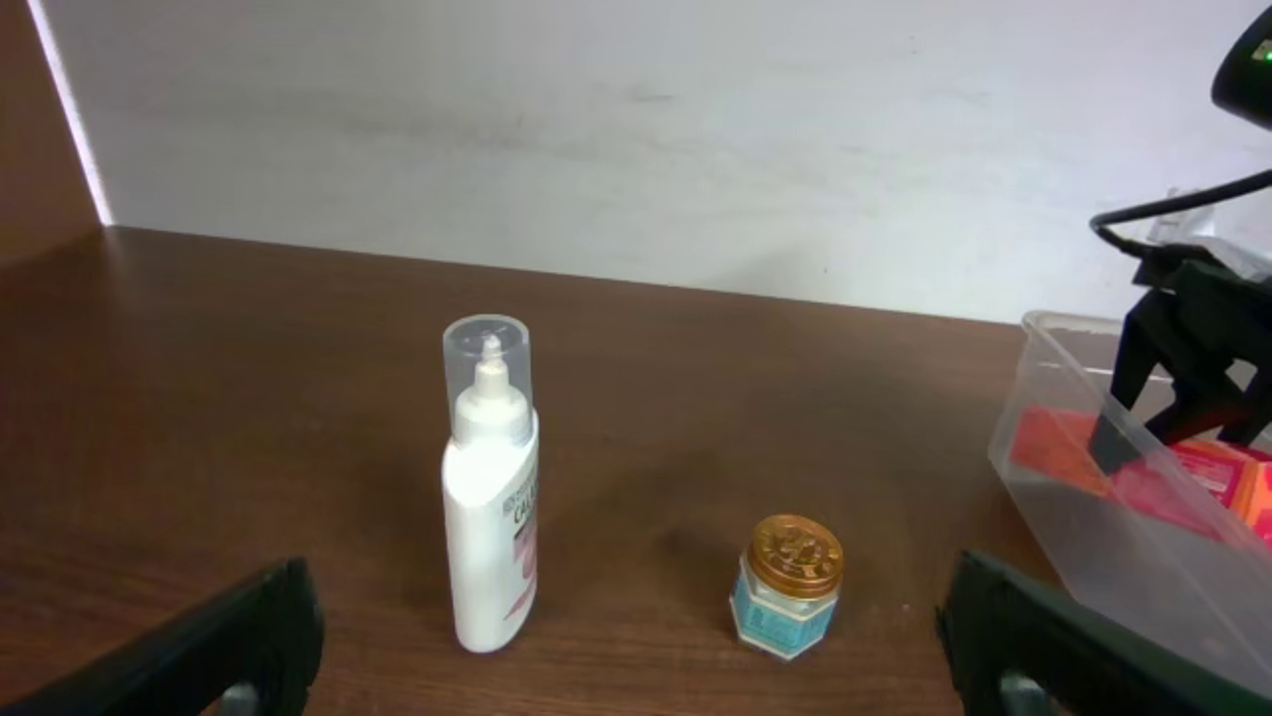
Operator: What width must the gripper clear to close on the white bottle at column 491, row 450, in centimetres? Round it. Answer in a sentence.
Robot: Width-wise, the white bottle at column 491, row 450 comes in at 3 cm.
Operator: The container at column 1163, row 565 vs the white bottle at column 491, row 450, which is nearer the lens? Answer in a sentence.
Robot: Of the container at column 1163, row 565 and the white bottle at column 491, row 450, the camera is closer to the white bottle.
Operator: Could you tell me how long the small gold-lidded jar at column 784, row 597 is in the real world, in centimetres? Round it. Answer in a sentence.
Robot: Tip to tip, the small gold-lidded jar at column 784, row 597 measures about 6 cm.
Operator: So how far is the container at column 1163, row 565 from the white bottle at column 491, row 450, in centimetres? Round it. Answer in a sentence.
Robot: The actual distance between the container at column 1163, row 565 and the white bottle at column 491, row 450 is close to 29 cm.
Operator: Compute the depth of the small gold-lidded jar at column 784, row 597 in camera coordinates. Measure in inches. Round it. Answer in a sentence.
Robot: The z-distance from the camera to the small gold-lidded jar at column 784, row 597 is 10 in.
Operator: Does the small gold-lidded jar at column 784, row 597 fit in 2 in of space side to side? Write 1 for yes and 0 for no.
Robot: 1
